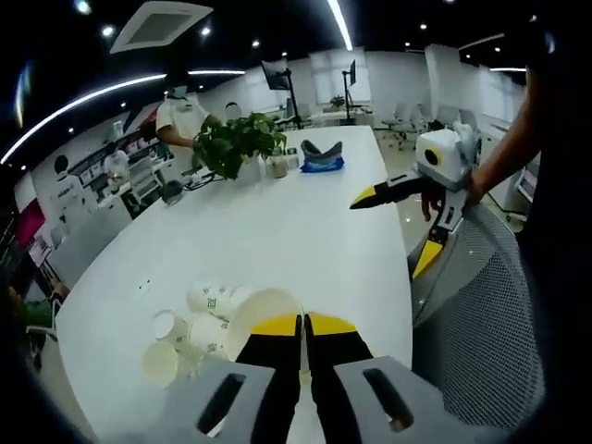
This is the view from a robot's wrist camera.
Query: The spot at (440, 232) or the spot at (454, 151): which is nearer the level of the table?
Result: the spot at (440, 232)
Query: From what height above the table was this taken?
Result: roughly 290 millimetres
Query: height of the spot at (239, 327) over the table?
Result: roughly 161 millimetres
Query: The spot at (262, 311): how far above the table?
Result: roughly 163 millimetres
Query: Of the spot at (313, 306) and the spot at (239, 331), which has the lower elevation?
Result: the spot at (313, 306)
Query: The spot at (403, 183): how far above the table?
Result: roughly 161 millimetres
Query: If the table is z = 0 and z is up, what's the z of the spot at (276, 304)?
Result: roughly 167 millimetres
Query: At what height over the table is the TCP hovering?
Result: roughly 179 millimetres
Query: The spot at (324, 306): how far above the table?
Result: roughly 0 millimetres
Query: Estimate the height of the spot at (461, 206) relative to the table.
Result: roughly 167 millimetres
